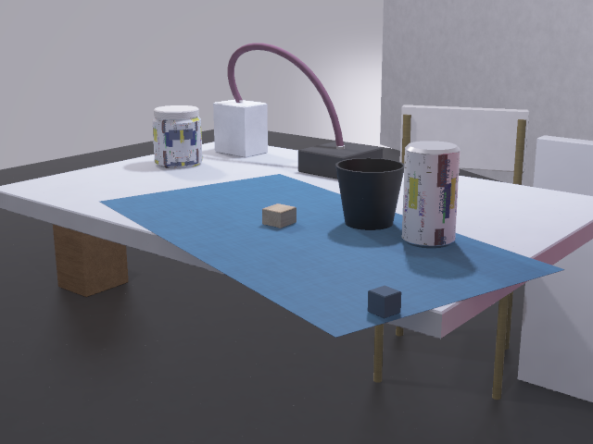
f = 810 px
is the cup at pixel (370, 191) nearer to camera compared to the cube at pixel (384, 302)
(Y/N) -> N.
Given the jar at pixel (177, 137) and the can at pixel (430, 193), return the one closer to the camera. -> The can.
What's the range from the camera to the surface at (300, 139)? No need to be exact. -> About 6.8 m.
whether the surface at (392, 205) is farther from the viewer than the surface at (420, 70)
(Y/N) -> N.
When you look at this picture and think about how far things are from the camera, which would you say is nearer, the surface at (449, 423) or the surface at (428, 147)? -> The surface at (428, 147).
